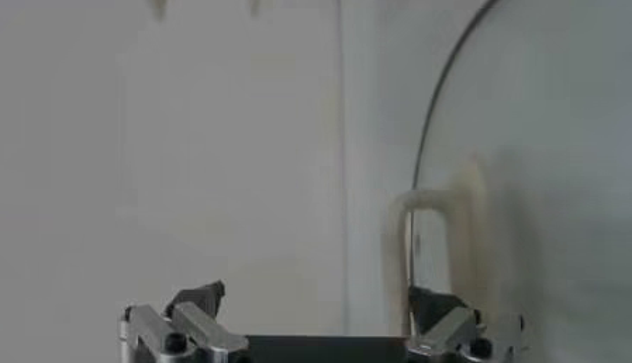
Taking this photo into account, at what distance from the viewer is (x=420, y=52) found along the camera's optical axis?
0.340 metres

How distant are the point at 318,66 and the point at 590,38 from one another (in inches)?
17.40

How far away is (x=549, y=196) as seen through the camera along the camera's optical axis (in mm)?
214

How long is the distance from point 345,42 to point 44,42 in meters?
0.366

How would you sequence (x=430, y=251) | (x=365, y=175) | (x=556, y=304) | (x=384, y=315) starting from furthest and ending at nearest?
(x=365, y=175) → (x=384, y=315) → (x=430, y=251) → (x=556, y=304)

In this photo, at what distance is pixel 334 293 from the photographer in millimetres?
584

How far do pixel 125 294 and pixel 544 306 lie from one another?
46.1 centimetres

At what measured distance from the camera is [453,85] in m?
0.291

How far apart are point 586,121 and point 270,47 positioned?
465 mm

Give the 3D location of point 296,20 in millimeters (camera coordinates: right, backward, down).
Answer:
(-27, -606, -212)

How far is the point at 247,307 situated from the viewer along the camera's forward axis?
0.561 metres

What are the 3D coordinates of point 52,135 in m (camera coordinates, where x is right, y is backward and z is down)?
(-0.313, -0.534, -0.054)

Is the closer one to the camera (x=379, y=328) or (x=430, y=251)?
(x=430, y=251)

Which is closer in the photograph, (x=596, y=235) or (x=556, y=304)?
(x=596, y=235)

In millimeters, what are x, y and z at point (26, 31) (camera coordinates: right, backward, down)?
(-350, -539, -181)

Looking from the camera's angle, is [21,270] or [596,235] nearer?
[596,235]

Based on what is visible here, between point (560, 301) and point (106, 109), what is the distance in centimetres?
51.7

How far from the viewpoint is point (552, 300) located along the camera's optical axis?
21.4 cm

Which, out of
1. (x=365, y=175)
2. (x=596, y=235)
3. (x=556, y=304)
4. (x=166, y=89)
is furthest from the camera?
(x=166, y=89)

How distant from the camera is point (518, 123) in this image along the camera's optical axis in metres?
0.233

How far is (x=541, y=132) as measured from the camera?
217 millimetres

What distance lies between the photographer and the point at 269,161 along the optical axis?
583 millimetres

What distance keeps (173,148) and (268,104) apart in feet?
0.426
